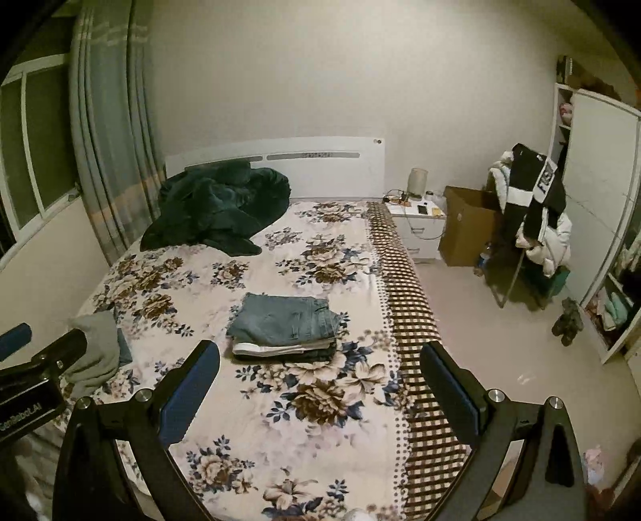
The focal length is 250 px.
Operator: What's the distance to the cardboard box seen at (467, 229) from the camera position (cm)? Roughly is fine. Say it as you would aloud.
Robot: One hundred fifty-seven centimetres.
Operator: What's the distance to the nightstand seen at (421, 229) from the camera position (cm)? Roughly is fine. Say it as you would aloud.
Robot: One hundred sixty-five centimetres.
Operator: What's the distance to pixel (457, 303) from the camera position (cm)? Roughly is fine. Say it as you would aloud.
Robot: One hundred forty-eight centimetres.
Operator: What's the distance to pixel (162, 252) from the camera position (cm)? Roughly is fine. Say it as you would aloud.
Robot: One hundred twenty-two centimetres.
Operator: What's the distance to pixel (477, 323) from the camera position (cm)? Roughly is fine. Say it as you would aloud.
Robot: One hundred thirty-three centimetres.
Operator: What's the distance to pixel (441, 271) from the camera position (cm)? Roughly is fine. Say it as you would aloud.
Robot: One hundred seventy-six centimetres.
Operator: Work out how far pixel (315, 60) is from the camera's viewpoint. Measure in cm. Roughly is fine. Say it as you would aloud.
Robot: One hundred twenty-two centimetres.
Operator: I want to know how far pixel (505, 170) is from the camera. Measure in cm. Roughly is fine. Say it as you would aloud.
Robot: One hundred twenty centimetres.
